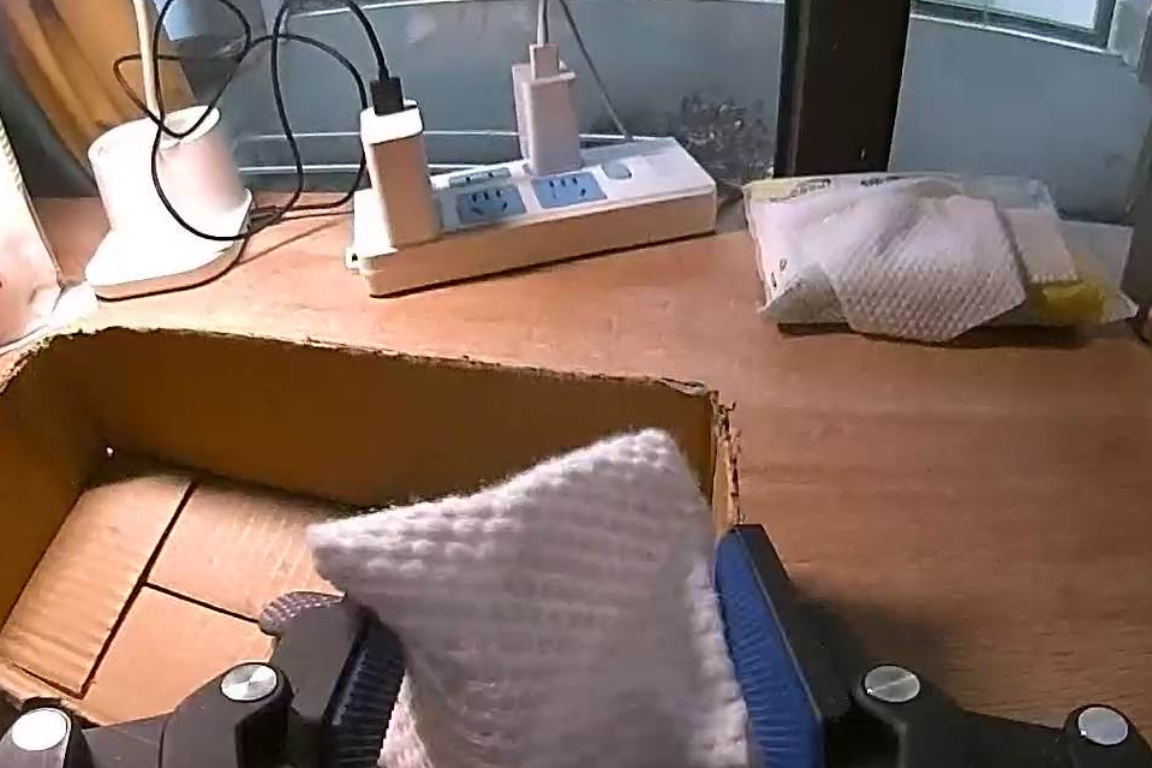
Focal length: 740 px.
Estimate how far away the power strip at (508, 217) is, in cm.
38.6
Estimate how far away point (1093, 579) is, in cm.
20.6
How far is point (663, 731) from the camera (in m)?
0.105
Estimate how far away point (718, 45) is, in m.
0.498
